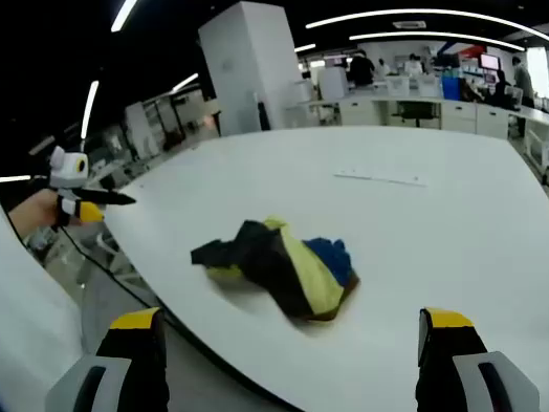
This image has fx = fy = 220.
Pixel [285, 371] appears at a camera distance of 9.3in.
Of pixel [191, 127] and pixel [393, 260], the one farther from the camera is pixel [191, 127].
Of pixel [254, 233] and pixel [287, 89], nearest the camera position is pixel [254, 233].
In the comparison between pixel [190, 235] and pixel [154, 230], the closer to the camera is pixel [190, 235].
